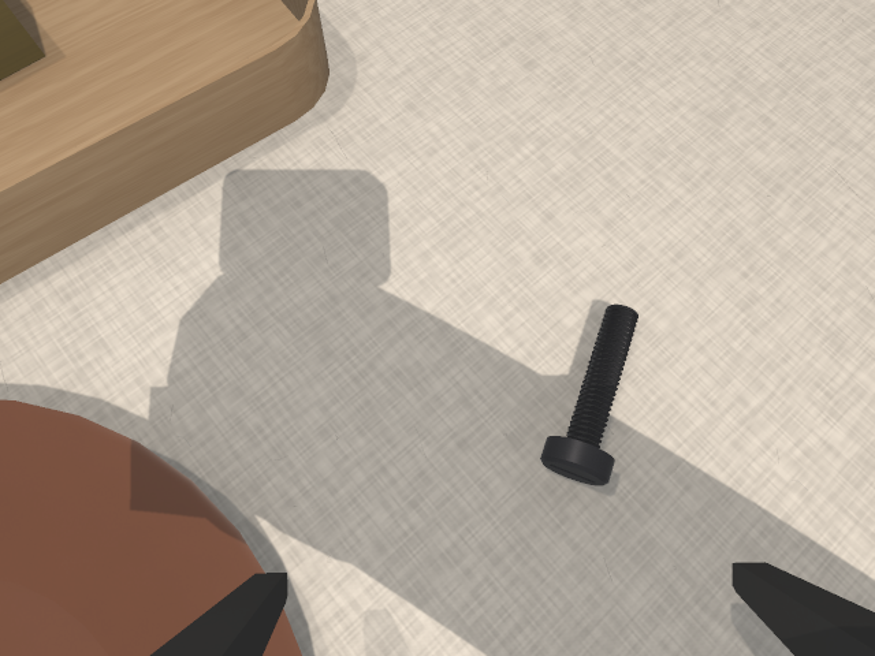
If the end effector should aim straight at the bolt seen at (594, 405), what in-plane move is needed? No need to be exact. Write numbers in words.
Right: thirty-six millimetres, up: thirty-one millimetres.

How far away is the spot at pixel (74, 562) from the hand's fingertips? No need to be exact. Write numbers in words.
One hundred thirty-seven millimetres.

How big is the sideways gap from the hand to the spot at pixel (580, 454), and which way? No need to be exact. Write numbers in words.
Right: twenty-eight millimetres.

How far away from the fingertips is the spot at pixel (693, 431)? No need to be exact. Write numbers in words.
One hundred seven millimetres.

From the camera, how far is the bolt seen at (594, 405)? No need to be exact. Write numbers in words.
One hundred ninety-seven millimetres.

Forward distance along the gripper's pointing direction, fingertips to the spot at pixel (580, 454)? No need to be exact. Write numbers in words.
Forty-eight millimetres.

Looking at this wrist-camera photo, should the end effector go up or down to be pointed right at the spot at pixel (580, 454)?
Up.

